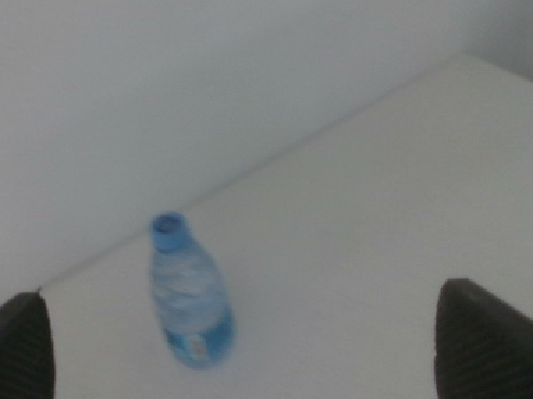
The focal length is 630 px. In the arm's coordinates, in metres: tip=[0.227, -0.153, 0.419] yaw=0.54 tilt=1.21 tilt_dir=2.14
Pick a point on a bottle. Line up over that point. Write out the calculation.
Bottle: pixel (189, 295)
Going straight down, the gripper lands: below the picture
Gap right in the picture ≈ -0.065 m
Gap up in the picture ≈ 0.255 m
Picture right, in the arm's axes = (cos(yaw), sin(yaw)) = (cos(0.54), sin(0.54)) = (0.858, 0.514)
Picture up, in the arm's axes = (-sin(yaw), cos(yaw)) = (-0.514, 0.858)
Move = gap right × picture right + gap up × picture up = -0.065 × (0.858, 0.514) + 0.255 × (-0.514, 0.858) = (-0.187, 0.185) m
Target = tip + move = (0.227, -0.153) + (-0.187, 0.185) = (0.040, 0.032) m
Length of the move = √((-0.187)² + 0.185²) = 0.263 m
Already lined up (within 0.02 m)? 0.263 ≥ 0.02, so no
